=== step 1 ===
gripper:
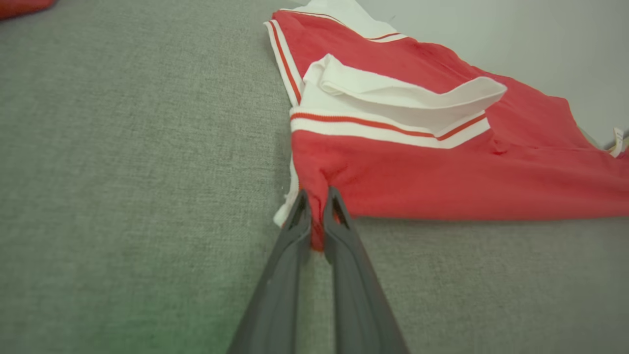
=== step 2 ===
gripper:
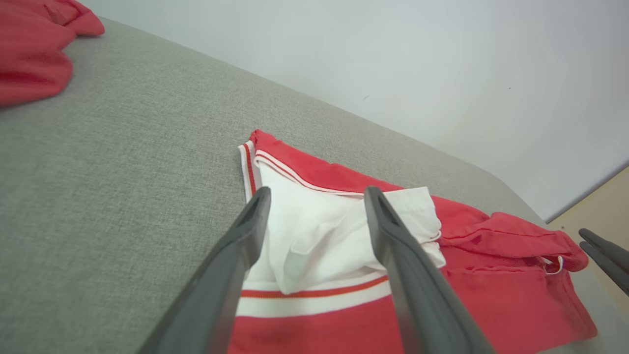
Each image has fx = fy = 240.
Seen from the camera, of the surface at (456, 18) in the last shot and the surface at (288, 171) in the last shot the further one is the surface at (456, 18) in the last shot.
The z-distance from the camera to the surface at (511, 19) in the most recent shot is 49 cm.
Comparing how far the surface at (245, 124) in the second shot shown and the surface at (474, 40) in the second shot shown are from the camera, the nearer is the surface at (245, 124) in the second shot shown.
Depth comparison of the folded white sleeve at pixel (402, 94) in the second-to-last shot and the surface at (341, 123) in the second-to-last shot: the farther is the folded white sleeve at pixel (402, 94) in the second-to-last shot.
